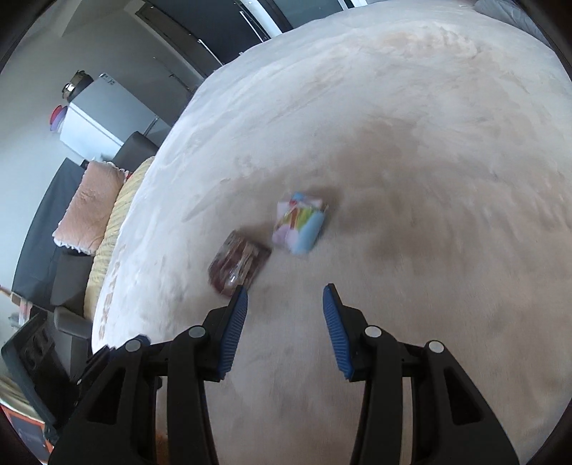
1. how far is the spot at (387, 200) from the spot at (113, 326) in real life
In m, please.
Roughly 0.51 metres.
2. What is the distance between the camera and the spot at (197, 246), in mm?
Roughly 266 millimetres.
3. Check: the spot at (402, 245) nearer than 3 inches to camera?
No.
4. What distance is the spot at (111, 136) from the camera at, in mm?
Roughly 1096 millimetres.
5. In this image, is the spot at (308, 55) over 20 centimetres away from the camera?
Yes.
